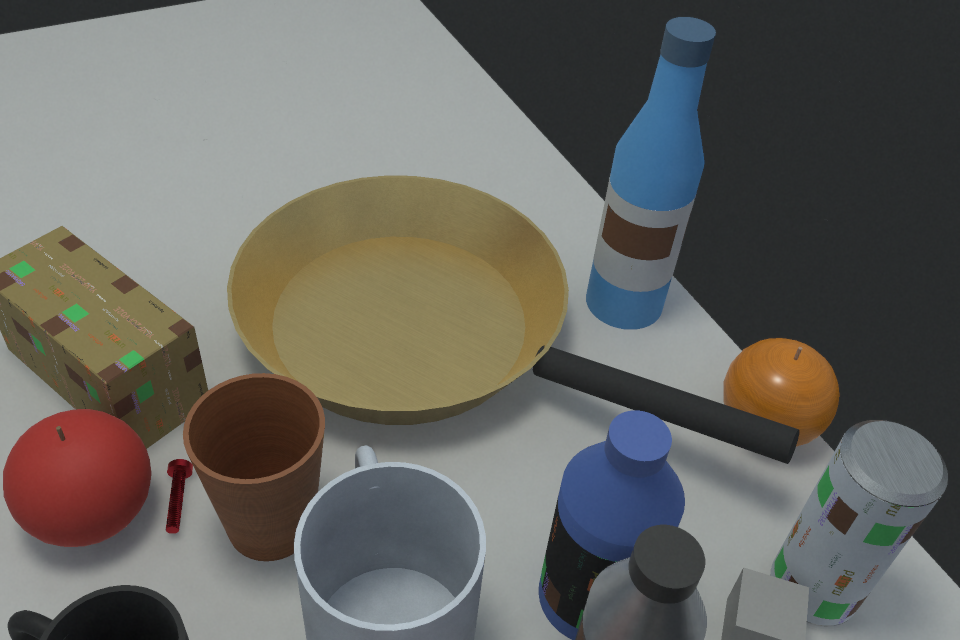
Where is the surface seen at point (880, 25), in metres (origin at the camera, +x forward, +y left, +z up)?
(2.362, -1.003, 0.738)

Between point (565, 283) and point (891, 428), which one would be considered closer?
point (891, 428)

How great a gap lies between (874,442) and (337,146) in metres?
0.54

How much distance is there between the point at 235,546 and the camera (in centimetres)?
55.8

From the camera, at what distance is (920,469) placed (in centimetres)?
46.9

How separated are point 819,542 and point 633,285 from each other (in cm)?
23.6

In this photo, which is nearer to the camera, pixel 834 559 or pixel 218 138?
pixel 834 559

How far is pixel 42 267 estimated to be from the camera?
61.0cm

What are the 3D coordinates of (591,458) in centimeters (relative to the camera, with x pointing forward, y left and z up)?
(46.8, -5.5, -6.9)

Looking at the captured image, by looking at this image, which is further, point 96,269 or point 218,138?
point 218,138

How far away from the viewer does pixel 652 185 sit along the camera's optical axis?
615mm

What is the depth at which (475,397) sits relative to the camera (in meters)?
0.60

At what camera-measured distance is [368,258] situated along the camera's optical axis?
74.2 cm

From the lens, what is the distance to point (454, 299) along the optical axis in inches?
28.20

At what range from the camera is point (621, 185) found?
0.63 metres

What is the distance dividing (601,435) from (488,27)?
1.77 metres

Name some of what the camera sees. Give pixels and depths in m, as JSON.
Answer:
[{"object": "cup", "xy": [256, 446], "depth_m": 0.564}, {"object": "box", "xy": [99, 335], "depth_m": 0.573}]

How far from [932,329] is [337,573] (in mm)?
1378
